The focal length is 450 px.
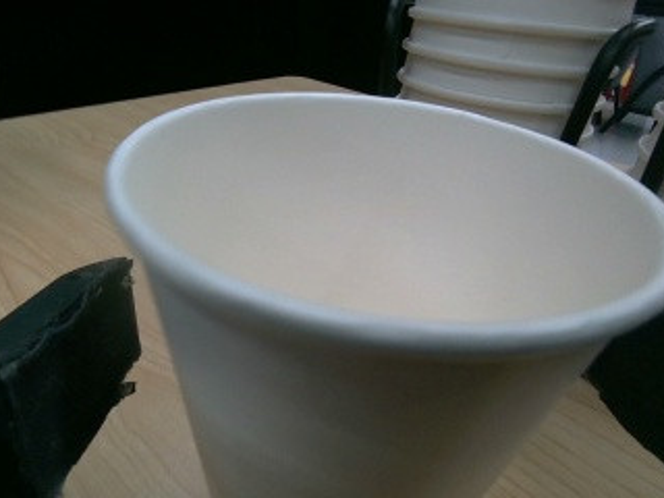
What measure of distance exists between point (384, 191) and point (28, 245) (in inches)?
8.35

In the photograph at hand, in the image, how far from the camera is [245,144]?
98mm

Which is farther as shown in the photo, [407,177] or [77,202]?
[77,202]

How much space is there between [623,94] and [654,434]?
154.18 inches

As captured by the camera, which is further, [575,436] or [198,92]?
[198,92]

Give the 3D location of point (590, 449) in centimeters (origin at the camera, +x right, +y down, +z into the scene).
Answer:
(9.2, 7.1, 16.3)

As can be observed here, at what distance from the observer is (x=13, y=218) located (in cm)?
24.8

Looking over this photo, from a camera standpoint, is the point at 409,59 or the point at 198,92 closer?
the point at 409,59

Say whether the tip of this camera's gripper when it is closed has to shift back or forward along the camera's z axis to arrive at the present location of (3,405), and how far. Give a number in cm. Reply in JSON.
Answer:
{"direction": "back", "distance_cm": 6.1}

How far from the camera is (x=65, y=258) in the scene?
22.3cm

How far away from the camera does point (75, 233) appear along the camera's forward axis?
0.798 feet

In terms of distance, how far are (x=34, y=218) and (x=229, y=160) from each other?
0.21 m

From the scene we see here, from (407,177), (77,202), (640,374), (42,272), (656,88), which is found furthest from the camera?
(656,88)

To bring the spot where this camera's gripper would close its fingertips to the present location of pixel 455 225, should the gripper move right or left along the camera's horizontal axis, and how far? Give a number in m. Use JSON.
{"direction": "right", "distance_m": 0.023}

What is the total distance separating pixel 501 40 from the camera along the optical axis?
0.525 ft

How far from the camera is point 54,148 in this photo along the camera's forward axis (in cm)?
33.9

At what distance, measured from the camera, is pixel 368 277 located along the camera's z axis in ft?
0.35

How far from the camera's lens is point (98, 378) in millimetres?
70

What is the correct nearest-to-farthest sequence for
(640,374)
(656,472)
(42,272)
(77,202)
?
(640,374) → (656,472) → (42,272) → (77,202)

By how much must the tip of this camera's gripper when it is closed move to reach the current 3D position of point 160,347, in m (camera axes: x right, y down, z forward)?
(-0.074, 0.032, 0.068)

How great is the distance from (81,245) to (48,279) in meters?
0.03

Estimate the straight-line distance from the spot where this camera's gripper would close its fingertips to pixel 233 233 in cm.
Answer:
3.4

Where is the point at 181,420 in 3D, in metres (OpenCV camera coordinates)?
(-0.052, 0.059, 0.153)

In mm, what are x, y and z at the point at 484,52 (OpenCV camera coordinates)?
(55, -71, 164)

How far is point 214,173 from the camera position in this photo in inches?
3.75

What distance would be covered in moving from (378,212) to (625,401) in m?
0.06

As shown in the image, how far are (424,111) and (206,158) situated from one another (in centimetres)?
4.8
